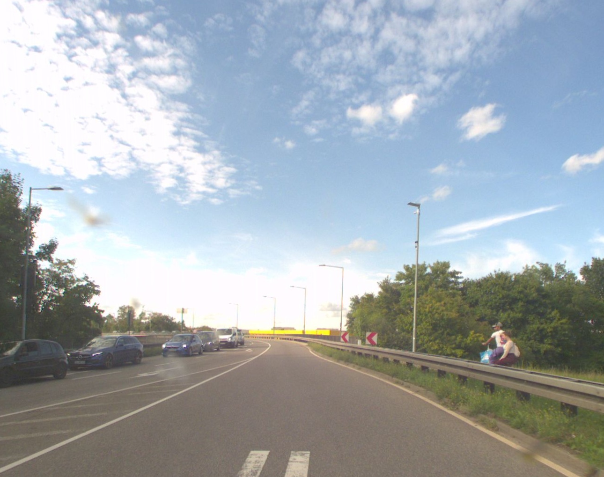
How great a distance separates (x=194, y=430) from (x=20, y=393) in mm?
7158

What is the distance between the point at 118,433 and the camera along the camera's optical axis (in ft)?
20.6

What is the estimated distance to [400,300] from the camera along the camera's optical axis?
45844 mm

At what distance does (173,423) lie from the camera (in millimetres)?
6985

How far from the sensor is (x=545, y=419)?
235 inches

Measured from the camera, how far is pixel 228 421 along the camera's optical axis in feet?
23.5

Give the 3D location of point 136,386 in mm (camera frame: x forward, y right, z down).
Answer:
(12082, -4645, 4056)

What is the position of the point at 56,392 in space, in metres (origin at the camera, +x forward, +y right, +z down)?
(11.07, -6.37, 3.90)

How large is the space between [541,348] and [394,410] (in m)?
36.1

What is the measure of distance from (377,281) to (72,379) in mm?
36721

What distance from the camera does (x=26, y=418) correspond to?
7.62 m

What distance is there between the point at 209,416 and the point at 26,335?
21.0 meters

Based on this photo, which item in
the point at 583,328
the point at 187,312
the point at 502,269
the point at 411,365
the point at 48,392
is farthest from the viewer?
the point at 583,328

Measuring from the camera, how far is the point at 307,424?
688cm

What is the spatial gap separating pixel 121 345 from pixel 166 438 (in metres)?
15.7

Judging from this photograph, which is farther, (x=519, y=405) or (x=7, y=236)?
(x=7, y=236)

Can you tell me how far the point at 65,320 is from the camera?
27.4 m

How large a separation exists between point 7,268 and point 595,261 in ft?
205

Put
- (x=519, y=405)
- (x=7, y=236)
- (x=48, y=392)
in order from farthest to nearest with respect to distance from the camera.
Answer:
(x=7, y=236)
(x=48, y=392)
(x=519, y=405)

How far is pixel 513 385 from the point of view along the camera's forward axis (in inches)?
285

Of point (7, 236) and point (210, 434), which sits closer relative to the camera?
point (210, 434)

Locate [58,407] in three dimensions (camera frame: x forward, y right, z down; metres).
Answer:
(8.72, -4.99, 3.38)

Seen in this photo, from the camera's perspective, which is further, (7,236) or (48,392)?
(7,236)
